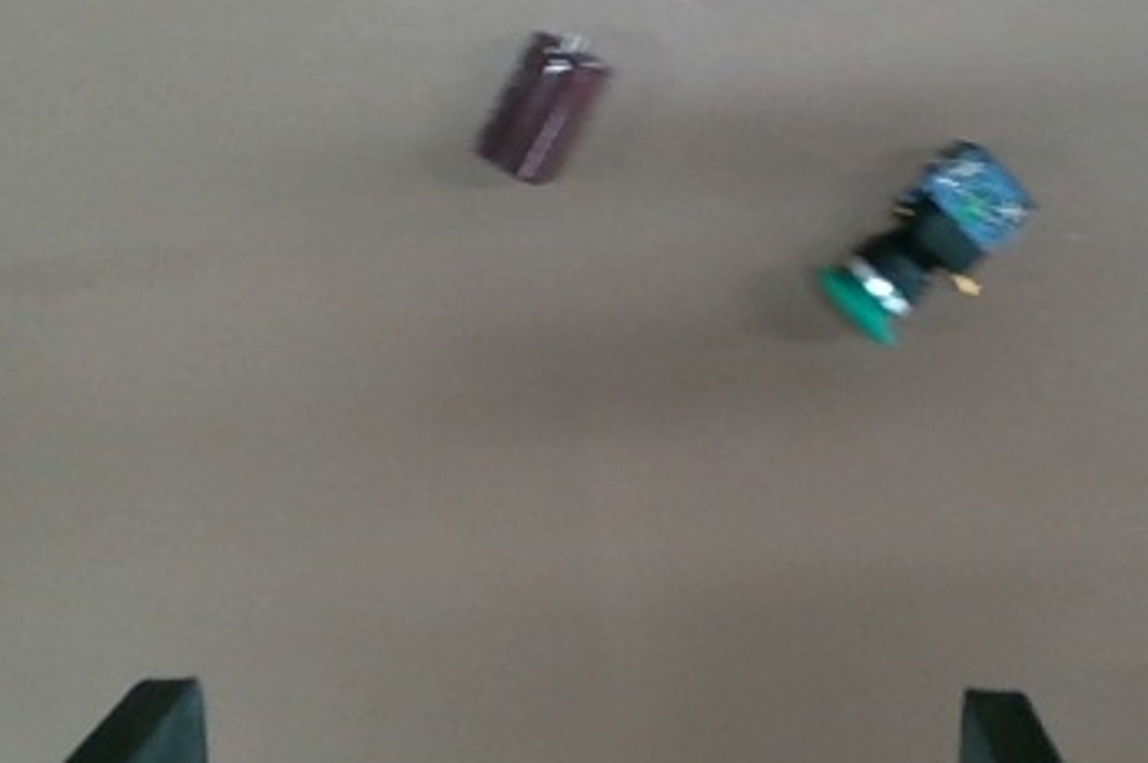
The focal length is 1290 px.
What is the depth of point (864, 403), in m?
0.512
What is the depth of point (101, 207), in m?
0.500
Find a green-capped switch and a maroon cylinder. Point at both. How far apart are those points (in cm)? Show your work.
Green-capped switch: pixel (920, 247), depth: about 48.0 cm
Maroon cylinder: pixel (545, 104), depth: about 46.8 cm
Difference in the image plane: about 14.8 cm
Depth difference = 48.0 - 46.8 = 1.2 cm
Distance = sqrt(difference in the image plane^2 + depth difference^2) = sqrt(14.8^2 + 1.2^2) = 14.8 cm
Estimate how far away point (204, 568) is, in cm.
52.9
